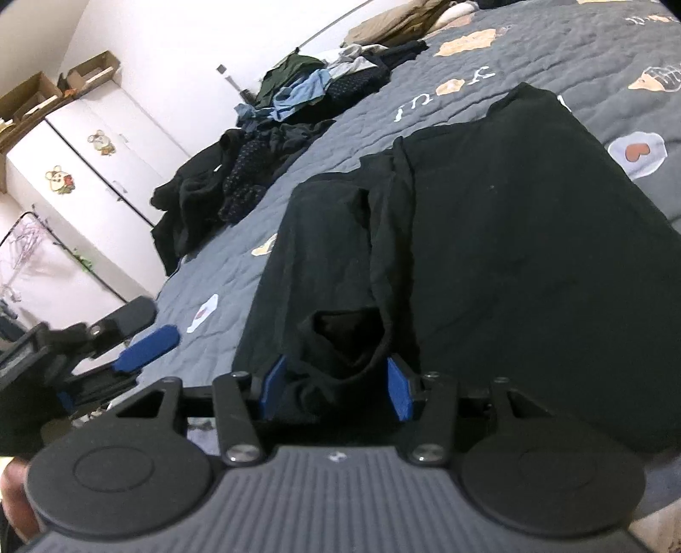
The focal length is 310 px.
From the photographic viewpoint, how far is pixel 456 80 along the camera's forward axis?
448 millimetres

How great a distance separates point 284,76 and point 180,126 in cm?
171.8

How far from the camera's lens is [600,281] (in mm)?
119

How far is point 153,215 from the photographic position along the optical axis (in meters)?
1.962

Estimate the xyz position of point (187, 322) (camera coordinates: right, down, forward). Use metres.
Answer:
(-0.255, 0.062, 0.496)

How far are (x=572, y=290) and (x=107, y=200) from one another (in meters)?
2.360

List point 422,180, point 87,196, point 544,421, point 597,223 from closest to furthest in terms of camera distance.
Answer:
1. point 544,421
2. point 597,223
3. point 422,180
4. point 87,196

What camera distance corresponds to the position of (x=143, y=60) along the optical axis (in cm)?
163.5

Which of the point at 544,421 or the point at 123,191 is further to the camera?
the point at 123,191

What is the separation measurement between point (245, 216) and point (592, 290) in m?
0.647

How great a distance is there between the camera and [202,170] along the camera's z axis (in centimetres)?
73.4

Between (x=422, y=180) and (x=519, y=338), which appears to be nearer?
(x=519, y=338)

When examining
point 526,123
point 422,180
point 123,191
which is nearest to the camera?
point 526,123

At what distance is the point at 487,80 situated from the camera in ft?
1.247

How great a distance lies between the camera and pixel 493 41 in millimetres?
511

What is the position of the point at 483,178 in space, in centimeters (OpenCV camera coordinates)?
(11.3, -8.3, 21.5)

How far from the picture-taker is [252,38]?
151.0 centimetres

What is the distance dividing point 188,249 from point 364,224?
62.1 cm

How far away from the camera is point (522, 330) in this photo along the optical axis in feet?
0.469

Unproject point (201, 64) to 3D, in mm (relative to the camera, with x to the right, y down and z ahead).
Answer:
(-956, -1574, 1686)

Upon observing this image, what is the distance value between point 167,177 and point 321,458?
8.606 feet

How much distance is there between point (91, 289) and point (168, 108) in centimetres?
153.7

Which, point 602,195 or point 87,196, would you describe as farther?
point 87,196
